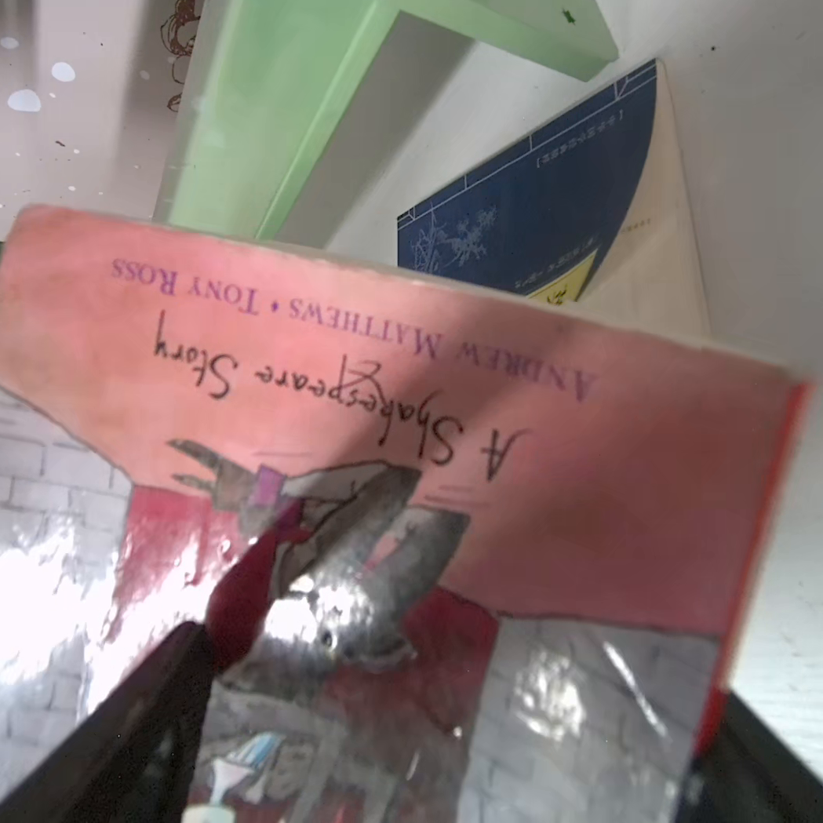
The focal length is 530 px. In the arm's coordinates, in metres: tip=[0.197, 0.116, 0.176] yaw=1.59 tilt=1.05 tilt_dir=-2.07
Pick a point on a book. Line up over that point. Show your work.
Book: at (475, 481)
Spot straight below the gripper: (424, 647)
Gap right in the image: about 0.019 m
Gap up in the image: about 0.033 m
Image right, in the arm's axes = (cos(yaw), sin(yaw)) = (cos(1.59), sin(1.59)) = (-0.019, 1.000)
Image up, in the arm's axes = (-sin(yaw), cos(yaw)) = (-1.000, -0.019)
Move = gap right * image right + gap up * image up = 0.019 * (-0.019, 1.000) + 0.033 * (-1.000, -0.019) = (-0.033, 0.018) m
New position = tip + move = (0.197, 0.116) + (-0.033, 0.018) = (0.164, 0.134) m
Length of the move = sqrt((-0.033)^2 + 0.018^2) = 0.038 m
Lined up before the move (within 0.02 m)? 0.038 >= 0.02, so no
